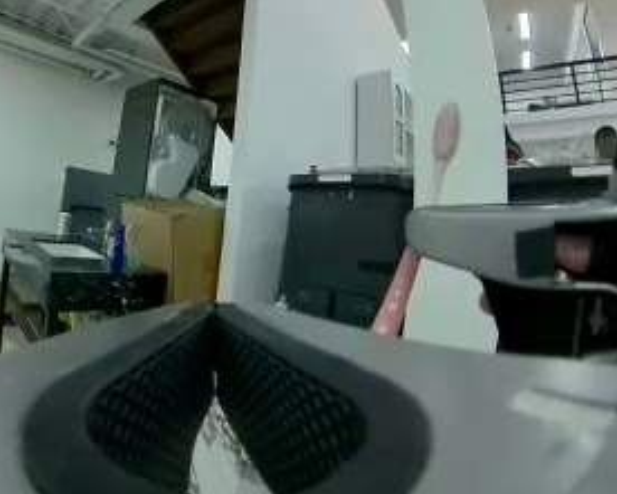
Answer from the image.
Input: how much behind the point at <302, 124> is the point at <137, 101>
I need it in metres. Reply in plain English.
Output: The point at <137, 101> is farther by 0.3 m.
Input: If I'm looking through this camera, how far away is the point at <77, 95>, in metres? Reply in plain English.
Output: I'd estimate 2.9 m.
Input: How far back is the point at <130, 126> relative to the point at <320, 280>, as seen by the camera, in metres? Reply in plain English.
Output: Just about 0.7 m.
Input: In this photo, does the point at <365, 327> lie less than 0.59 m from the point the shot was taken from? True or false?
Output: False.
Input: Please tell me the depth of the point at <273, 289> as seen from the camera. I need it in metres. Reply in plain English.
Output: Somewhere near 1.7 m.
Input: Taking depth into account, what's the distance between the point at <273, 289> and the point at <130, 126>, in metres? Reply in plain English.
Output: Estimated: 1.5 m.
